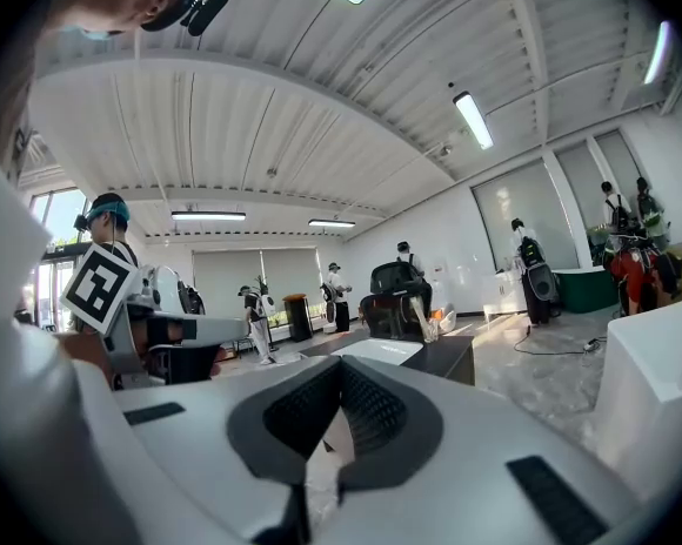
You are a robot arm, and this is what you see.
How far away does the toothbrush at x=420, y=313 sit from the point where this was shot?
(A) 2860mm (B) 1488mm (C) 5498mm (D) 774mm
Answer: D
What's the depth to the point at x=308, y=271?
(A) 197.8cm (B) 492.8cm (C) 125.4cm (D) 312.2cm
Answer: B
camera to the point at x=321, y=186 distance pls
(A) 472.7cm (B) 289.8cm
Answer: B
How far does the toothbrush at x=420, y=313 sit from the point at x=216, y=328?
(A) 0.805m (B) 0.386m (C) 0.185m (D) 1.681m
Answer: A
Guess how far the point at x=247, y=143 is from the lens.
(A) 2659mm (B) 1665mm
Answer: B
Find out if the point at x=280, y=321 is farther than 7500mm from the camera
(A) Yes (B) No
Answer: B
